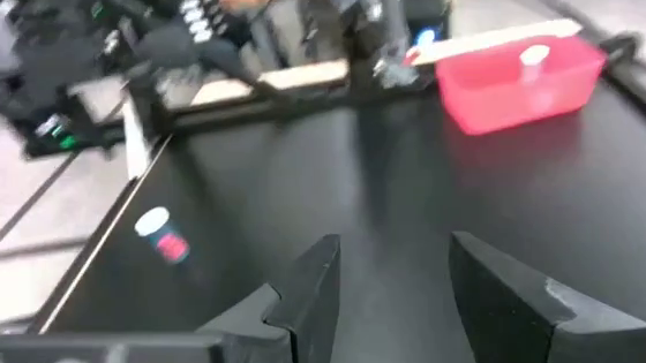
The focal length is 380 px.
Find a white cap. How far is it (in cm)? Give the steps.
Pixel: (155, 218)
Opposite edges: (139, 234), (164, 209)
Apparent size = √((164 − 139)² + (234 − 209)²) = 35 px
True size ≈ 3.5 cm
Depth = focal length × true size ÷ apparent size = 380 × 3.5 ÷ 35 = 38.0 cm
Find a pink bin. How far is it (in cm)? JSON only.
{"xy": [498, 97], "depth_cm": 46.5}
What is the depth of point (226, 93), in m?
0.729
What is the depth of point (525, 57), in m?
0.521
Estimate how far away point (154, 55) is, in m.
0.369
